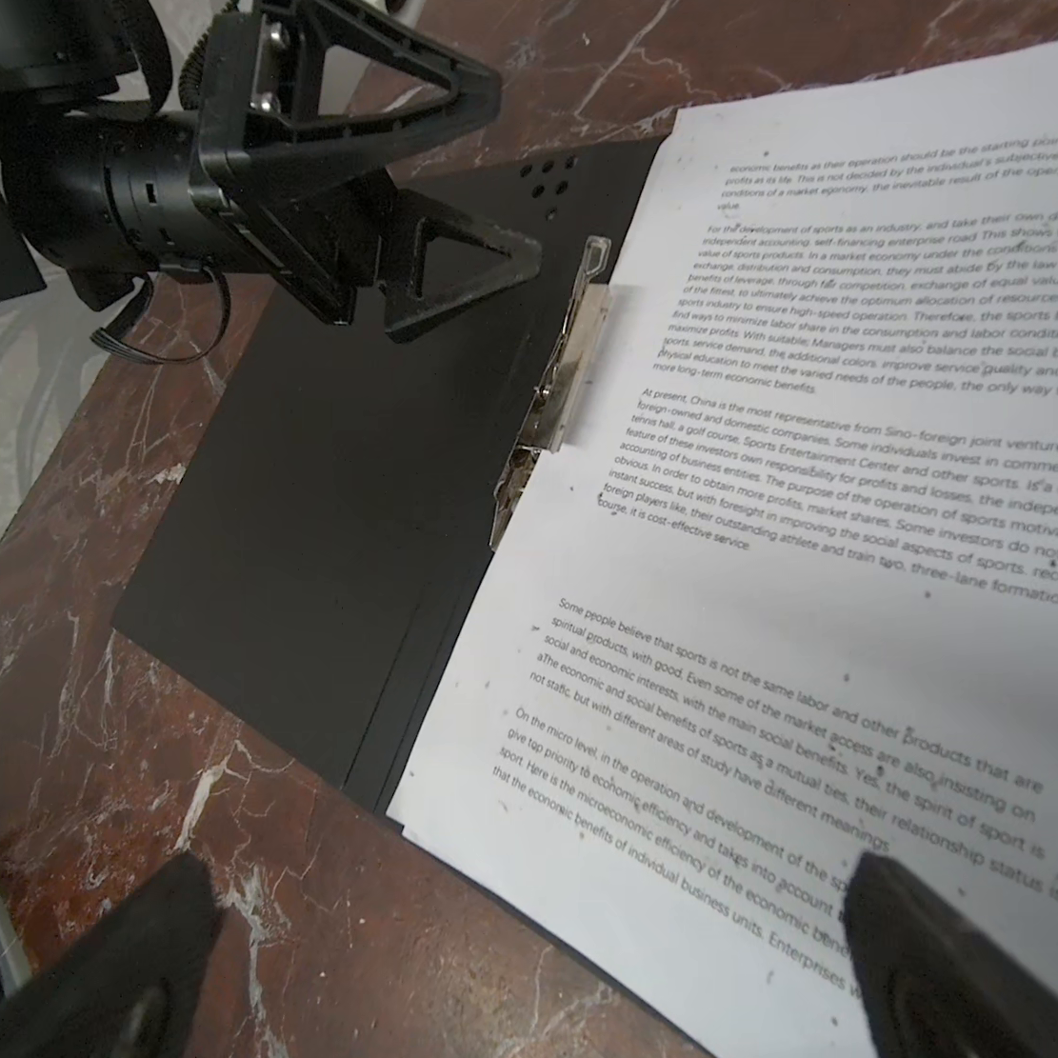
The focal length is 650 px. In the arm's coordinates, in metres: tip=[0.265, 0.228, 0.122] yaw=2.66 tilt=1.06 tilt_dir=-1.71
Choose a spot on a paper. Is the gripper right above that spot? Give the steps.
Paper: pixel (923, 586)
Going straight down, the gripper lands at: (719, 886)
Error right in the picture ~ 0.067 m
Error up in the picture ~ 0.068 m
Picture right, in the arm's axes = (cos(yaw), sin(yaw)) = (cos(2.66), sin(2.66)) = (-0.886, 0.463)
Picture up, in the arm's axes = (-sin(yaw), cos(yaw)) = (-0.463, -0.886)
Move = error right * picture right + error up * picture up = 0.067 * (-0.886, 0.463) + 0.068 * (-0.463, -0.886) = (-0.091, -0.029) m
New position = tip + move = (0.265, 0.228) + (-0.091, -0.029) = (0.174, 0.199) m
Distance to move = sqrt((-0.091)**2 + (-0.029)**2) = 0.096 m
Lined up (within 0.02 m)? 0.096 >= 0.02, so no
